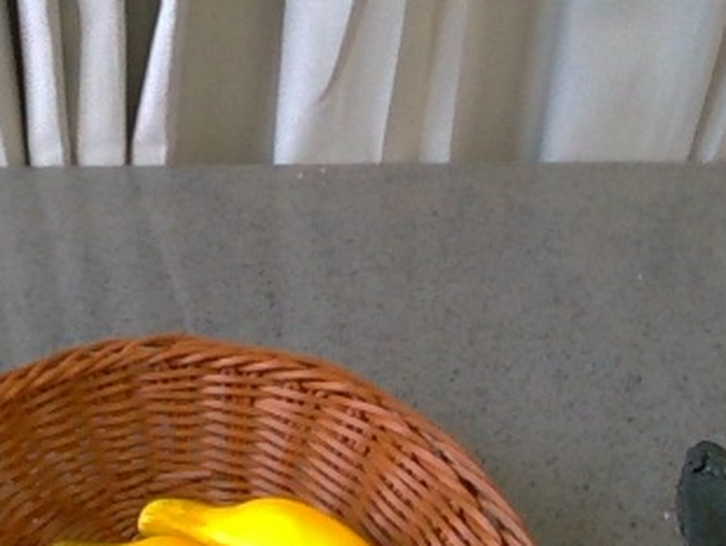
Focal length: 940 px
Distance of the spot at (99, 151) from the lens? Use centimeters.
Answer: 61.1 cm, roughly.
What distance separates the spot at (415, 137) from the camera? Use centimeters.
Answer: Approximately 63.3 cm.
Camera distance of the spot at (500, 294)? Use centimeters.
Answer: Somewhere near 52.4 cm.
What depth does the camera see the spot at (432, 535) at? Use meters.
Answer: 0.324 m from the camera.
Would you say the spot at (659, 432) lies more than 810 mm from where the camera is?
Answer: No
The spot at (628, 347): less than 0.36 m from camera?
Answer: No
